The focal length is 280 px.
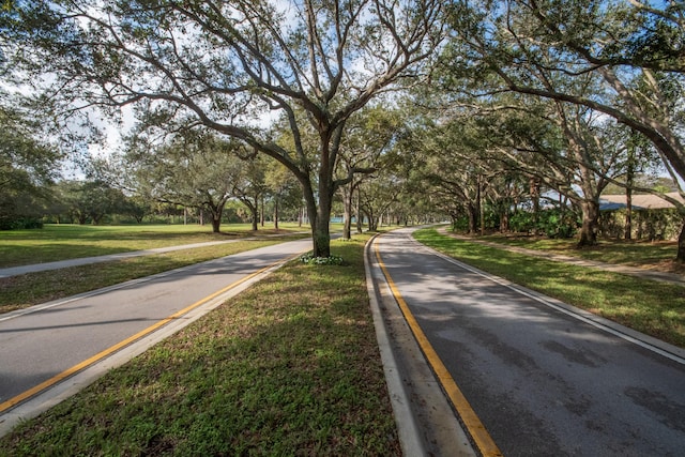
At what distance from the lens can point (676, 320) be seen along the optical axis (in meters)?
5.04

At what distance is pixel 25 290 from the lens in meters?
6.80

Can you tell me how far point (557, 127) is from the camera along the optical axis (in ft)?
57.8

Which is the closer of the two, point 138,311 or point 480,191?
point 138,311

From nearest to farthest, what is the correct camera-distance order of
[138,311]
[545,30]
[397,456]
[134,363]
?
[397,456], [134,363], [138,311], [545,30]

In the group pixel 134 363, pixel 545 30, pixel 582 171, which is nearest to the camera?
pixel 134 363

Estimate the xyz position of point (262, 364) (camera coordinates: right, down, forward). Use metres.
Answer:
(-0.95, 1.62, 3.33)

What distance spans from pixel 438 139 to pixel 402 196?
2140cm

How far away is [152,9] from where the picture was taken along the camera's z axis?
6.25 m

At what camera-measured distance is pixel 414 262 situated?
474 inches

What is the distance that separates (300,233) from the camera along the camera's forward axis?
34.4 m

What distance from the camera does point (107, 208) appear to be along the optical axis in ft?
189

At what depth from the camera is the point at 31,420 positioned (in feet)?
8.02

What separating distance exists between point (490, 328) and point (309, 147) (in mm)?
14931

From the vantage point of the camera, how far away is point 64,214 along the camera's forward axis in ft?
181

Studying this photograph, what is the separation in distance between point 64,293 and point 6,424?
566cm

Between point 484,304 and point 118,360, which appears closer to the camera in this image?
point 118,360

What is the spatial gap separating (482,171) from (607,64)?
1758cm

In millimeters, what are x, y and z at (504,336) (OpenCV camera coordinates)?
(2572, 1714, 4430)

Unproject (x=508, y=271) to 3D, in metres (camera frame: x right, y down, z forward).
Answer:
(5.81, 1.49, 9.74)

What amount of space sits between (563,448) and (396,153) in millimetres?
15765

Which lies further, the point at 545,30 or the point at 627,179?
the point at 627,179

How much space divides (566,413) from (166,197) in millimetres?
32166
